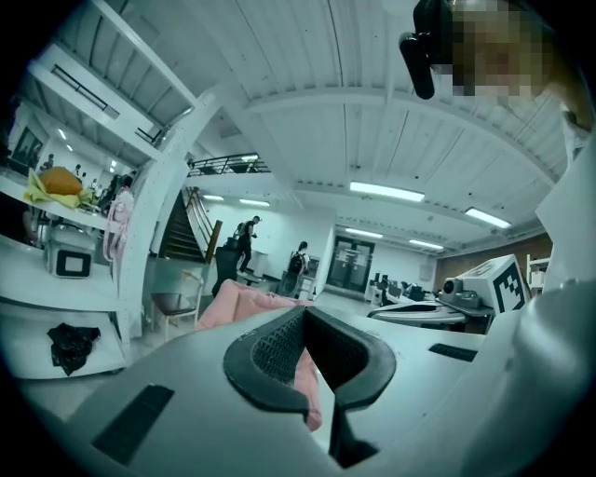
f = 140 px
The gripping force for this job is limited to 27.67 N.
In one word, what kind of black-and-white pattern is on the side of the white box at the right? Checkered
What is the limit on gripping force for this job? 27.67 N
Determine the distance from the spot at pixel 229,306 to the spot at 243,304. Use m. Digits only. 0.09
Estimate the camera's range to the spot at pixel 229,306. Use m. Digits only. 0.74
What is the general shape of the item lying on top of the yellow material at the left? The item has a rounded, dome-like shape.
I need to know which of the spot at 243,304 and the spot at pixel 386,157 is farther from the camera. spot at pixel 386,157
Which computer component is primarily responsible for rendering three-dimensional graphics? The graphics processing unit (GPU)
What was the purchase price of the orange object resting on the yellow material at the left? The photo cannot show that.
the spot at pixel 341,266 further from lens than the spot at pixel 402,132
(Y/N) Y
